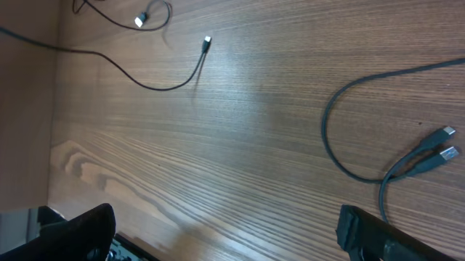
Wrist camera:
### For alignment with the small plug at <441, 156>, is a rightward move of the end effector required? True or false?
true

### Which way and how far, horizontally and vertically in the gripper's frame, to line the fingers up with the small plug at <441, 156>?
21.5 centimeters right and 5.3 centimeters down

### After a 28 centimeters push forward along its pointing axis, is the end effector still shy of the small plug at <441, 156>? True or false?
false

